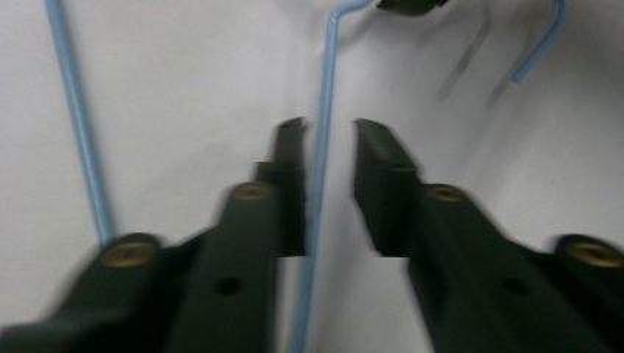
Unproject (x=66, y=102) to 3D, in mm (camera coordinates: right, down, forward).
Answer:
(-88, -27, 114)

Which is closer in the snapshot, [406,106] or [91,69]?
[91,69]

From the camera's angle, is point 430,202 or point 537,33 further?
point 537,33

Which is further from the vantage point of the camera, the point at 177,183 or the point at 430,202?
the point at 177,183

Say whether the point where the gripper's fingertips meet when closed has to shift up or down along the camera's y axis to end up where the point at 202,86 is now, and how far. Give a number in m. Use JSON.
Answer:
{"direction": "up", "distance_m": 0.031}

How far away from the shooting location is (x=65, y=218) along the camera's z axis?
0.347ft

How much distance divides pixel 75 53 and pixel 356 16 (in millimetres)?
118

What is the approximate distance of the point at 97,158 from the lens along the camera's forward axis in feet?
0.37

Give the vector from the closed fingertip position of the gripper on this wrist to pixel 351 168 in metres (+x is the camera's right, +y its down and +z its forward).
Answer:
(0.011, 0.001, 0.025)

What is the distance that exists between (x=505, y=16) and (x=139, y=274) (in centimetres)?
20.7

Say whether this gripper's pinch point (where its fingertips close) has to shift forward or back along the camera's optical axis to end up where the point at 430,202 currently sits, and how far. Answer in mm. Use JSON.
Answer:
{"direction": "back", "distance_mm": 40}

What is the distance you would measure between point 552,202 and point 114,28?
20.7 centimetres

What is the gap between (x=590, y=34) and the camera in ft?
0.61

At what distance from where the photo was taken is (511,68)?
165mm

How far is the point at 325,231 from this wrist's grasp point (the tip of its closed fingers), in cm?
3.1

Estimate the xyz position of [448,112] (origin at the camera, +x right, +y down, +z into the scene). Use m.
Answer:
(0.064, -0.030, 0.150)

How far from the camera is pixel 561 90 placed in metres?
0.17

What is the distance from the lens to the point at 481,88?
158 mm

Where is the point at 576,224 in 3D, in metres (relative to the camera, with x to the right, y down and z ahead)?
(0.128, 0.023, 0.153)

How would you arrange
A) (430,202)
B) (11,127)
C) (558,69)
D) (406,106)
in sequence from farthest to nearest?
(558,69)
(406,106)
(11,127)
(430,202)

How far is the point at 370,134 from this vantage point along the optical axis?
0.284 feet

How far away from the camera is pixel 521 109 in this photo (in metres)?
0.16

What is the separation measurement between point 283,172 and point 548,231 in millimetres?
141

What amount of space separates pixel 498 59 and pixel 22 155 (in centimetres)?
20.9

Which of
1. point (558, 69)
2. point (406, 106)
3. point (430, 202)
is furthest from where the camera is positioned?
point (558, 69)

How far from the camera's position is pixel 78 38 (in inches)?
4.70

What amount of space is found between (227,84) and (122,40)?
4.3 centimetres
